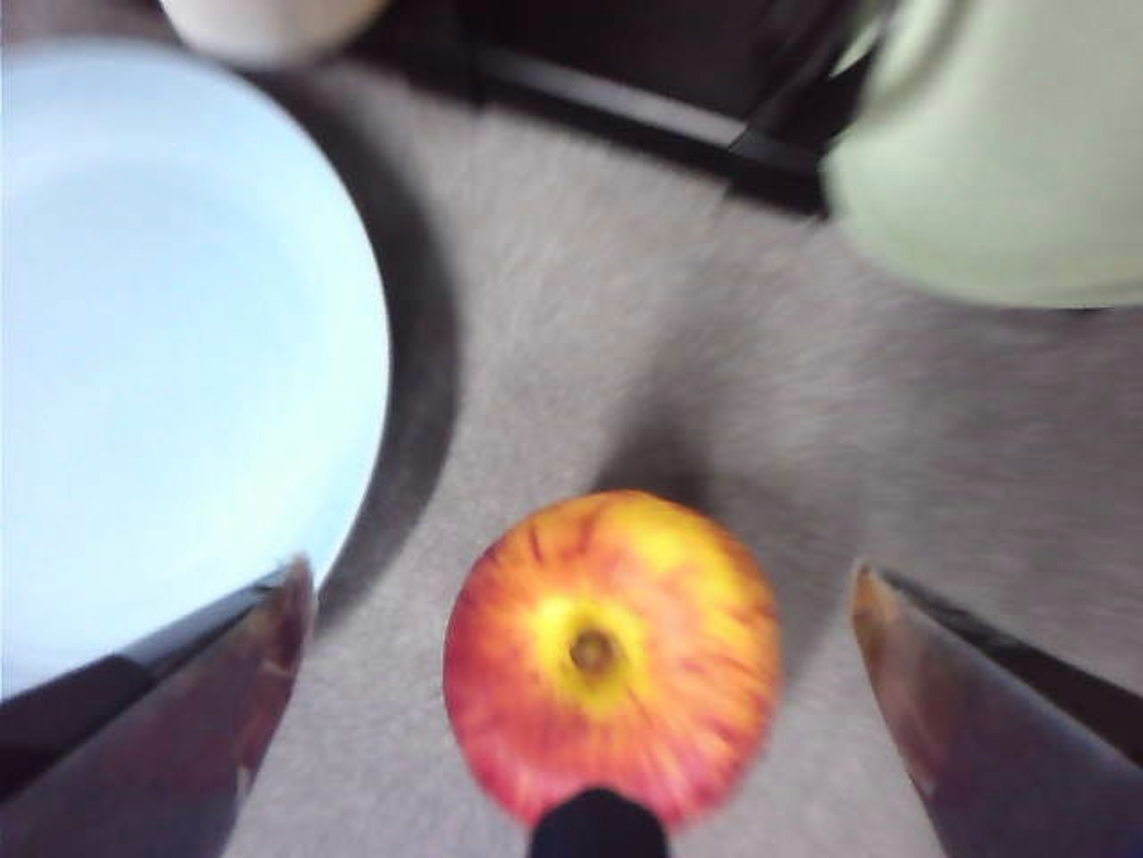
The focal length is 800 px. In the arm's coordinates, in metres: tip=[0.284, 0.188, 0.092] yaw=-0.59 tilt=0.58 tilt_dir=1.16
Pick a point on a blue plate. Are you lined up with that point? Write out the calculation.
Blue plate: at (161, 356)
Spot straight below the gripper: (597, 583)
Offset right in the image: about -0.135 m
Offset up in the image: about 0.065 m
Image right, in the arm's axes = (cos(yaw), sin(yaw)) = (cos(-0.59), sin(-0.59)) = (0.831, -0.556)
Image up, in the arm's axes = (-sin(yaw), cos(yaw)) = (0.556, 0.831)
Move = offset right * image right + offset up * image up = -0.135 * (0.831, -0.556) + 0.065 * (0.556, 0.831) = (-0.076, 0.129) m
Goal = tip + move = (0.284, 0.188) + (-0.076, 0.129) = (0.208, 0.317) m
Length of the move = sqrt((-0.076)^2 + 0.129^2) = 0.150 m
Lined up (within 0.02 m)? 0.150 >= 0.02, so no
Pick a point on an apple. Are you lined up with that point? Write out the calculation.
Apple: at (615, 653)
Spot straight below the gripper: (597, 583)
Offset right in the image: about 0.004 m
Offset up in the image: about -0.013 m
Image right, in the arm's axes = (cos(yaw), sin(yaw)) = (cos(-0.59), sin(-0.59)) = (0.831, -0.556)
Image up, in the arm's axes = (-sin(yaw), cos(yaw)) = (0.556, 0.831)
Move = offset right * image right + offset up * image up = 0.004 * (0.831, -0.556) + (-0.013) * (0.556, 0.831) = (-0.004, -0.013) m
Goal = tip + move = (0.284, 0.188) + (-0.004, -0.013) = (0.280, 0.175) m
Length of the move = sqrt((-0.004)^2 + (-0.013)^2) = 0.014 m
Lined up (within 0.02 m)? 0.014 < 0.02, so yes
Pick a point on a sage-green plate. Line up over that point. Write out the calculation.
Sage-green plate: at (1001, 154)
Spot straight below the gripper: (597, 583)
Offset right in the image: about 0.087 m
Offset up in the image: about 0.096 m
Image right, in the arm's axes = (cos(yaw), sin(yaw)) = (cos(-0.59), sin(-0.59)) = (0.831, -0.556)
Image up, in the arm's axes = (-sin(yaw), cos(yaw)) = (0.556, 0.831)
Move = offset right * image right + offset up * image up = 0.087 * (0.831, -0.556) + 0.096 * (0.556, 0.831) = (0.126, 0.031) m
Goal = tip + move = (0.284, 0.188) + (0.126, 0.031) = (0.410, 0.219) m
Length of the move = sqrt(0.126^2 + 0.031^2) = 0.130 m
Lined up already (within 0.02 m)? 0.130 >= 0.02, so no
